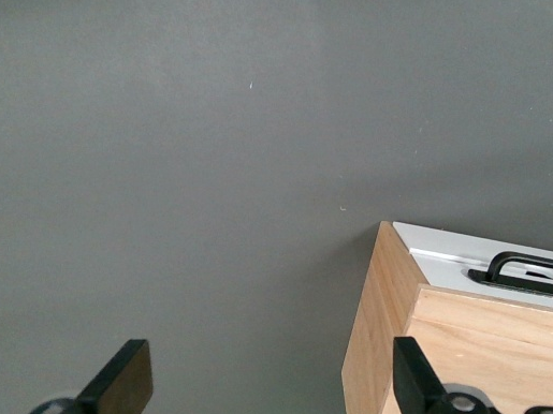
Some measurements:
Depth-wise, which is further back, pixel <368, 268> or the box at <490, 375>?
Pixel <368, 268>
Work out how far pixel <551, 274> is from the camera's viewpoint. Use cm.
41.8 cm
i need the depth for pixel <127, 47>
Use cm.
53.2 cm
